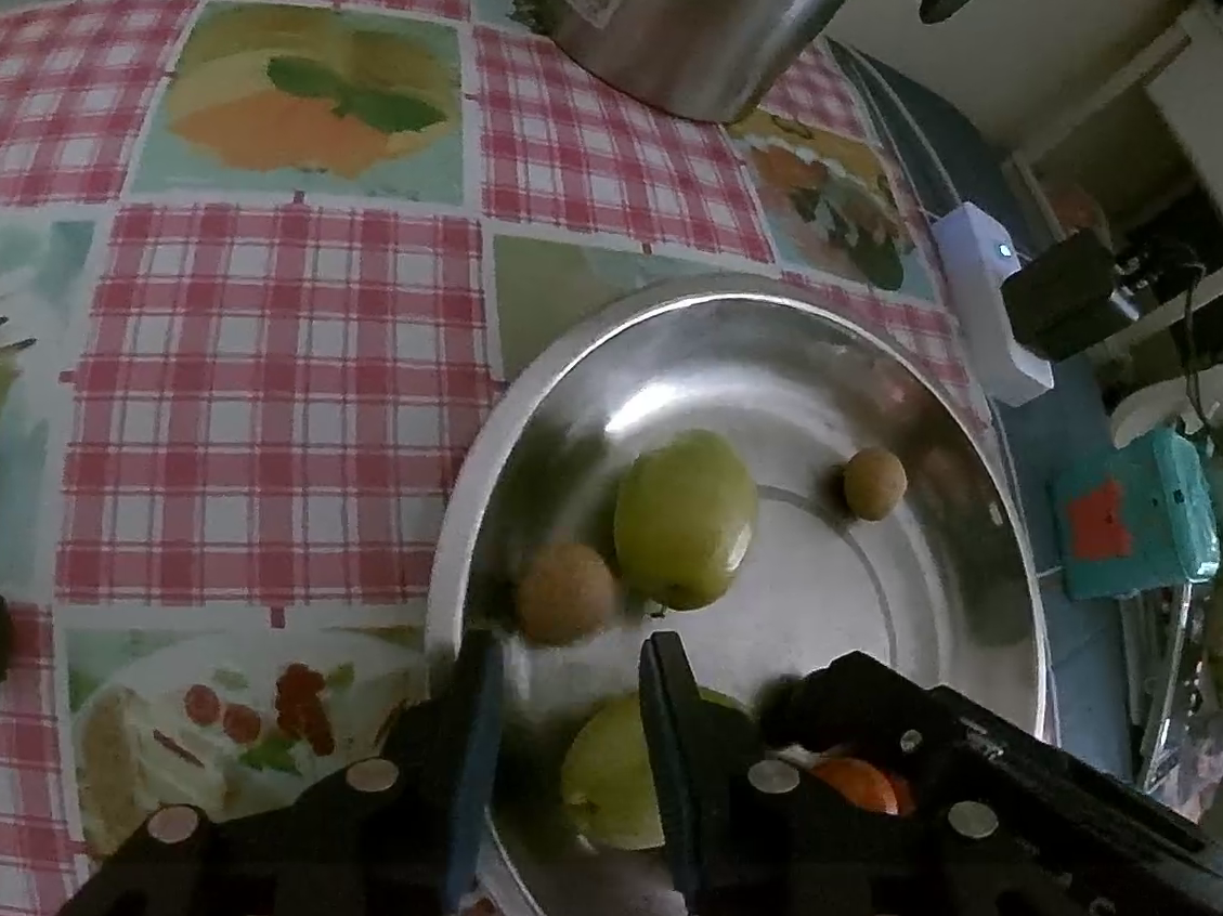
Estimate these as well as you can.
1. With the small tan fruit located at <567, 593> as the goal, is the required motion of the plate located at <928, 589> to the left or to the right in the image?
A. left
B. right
A.
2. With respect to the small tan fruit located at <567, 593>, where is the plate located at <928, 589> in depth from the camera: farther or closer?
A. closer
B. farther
B.
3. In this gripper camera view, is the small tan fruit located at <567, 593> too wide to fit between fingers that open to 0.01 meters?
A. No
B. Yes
B.
